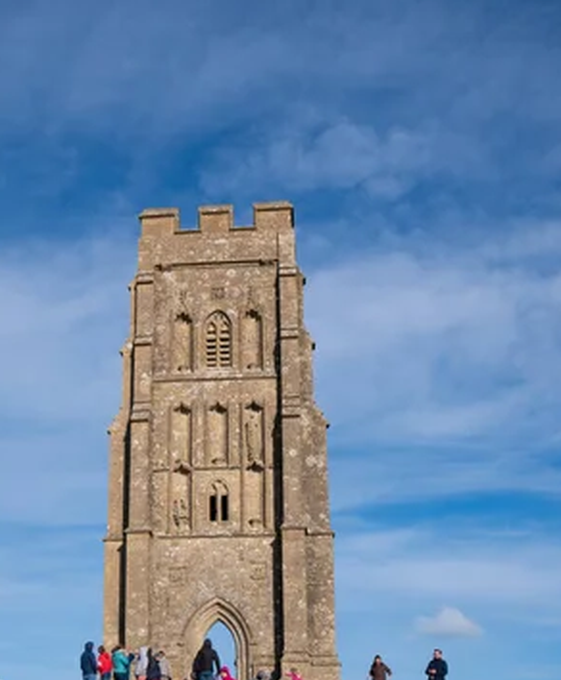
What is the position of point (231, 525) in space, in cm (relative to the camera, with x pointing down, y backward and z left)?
(794, -4453, 210)

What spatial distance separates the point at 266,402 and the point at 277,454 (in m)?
2.48

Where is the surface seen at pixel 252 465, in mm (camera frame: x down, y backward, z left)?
(5469, -45336, 1218)

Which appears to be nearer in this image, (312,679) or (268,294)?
(312,679)

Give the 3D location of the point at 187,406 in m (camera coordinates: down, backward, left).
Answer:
(2.95, -46.42, 4.16)

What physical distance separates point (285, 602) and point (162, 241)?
18225 millimetres

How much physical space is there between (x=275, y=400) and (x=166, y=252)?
361 inches

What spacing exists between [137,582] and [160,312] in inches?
504

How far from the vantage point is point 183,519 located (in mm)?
44710

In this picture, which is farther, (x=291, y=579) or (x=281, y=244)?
(x=281, y=244)

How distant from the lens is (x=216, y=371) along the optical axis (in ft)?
155

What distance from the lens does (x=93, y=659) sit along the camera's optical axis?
110 ft

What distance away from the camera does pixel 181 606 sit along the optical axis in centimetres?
4274

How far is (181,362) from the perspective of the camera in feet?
157

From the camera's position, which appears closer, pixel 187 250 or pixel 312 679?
pixel 312 679

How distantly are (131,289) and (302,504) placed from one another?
13.1 metres

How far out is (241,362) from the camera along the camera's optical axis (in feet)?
156

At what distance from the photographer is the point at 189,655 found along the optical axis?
138ft

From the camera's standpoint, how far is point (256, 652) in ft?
137

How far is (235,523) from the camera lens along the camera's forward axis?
4454cm

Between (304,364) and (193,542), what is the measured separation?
9.38 metres
